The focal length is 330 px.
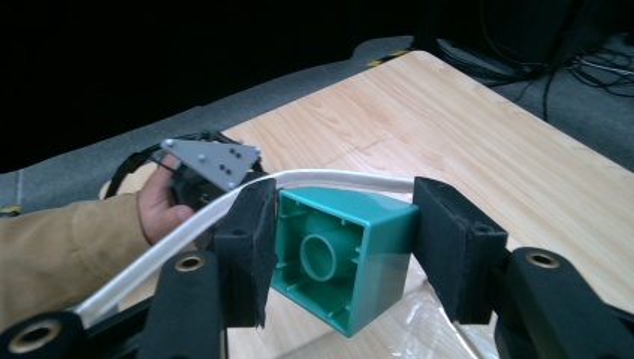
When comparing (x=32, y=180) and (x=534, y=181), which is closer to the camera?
(x=534, y=181)

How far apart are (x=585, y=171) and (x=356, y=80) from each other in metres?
0.350

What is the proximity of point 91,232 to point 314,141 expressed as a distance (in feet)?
0.956

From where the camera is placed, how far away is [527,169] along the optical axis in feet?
1.351

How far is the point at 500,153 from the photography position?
0.433 meters

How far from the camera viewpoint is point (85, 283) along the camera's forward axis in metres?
0.326

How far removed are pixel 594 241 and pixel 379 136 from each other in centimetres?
27.4

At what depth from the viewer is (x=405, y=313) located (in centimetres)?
31.6

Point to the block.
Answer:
(359, 225)

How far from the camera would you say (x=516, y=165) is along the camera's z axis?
418 millimetres

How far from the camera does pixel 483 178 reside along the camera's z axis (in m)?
0.409

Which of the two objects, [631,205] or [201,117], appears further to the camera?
[201,117]

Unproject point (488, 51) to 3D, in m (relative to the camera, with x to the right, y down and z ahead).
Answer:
(0.790, -0.588, 1.484)

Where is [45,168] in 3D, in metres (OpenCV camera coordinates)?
(-1.155, -0.048, 1.376)

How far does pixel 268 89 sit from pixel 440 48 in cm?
85.8

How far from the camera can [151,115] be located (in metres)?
1.271

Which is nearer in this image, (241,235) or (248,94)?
(241,235)

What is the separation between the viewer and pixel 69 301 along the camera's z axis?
1.090 ft
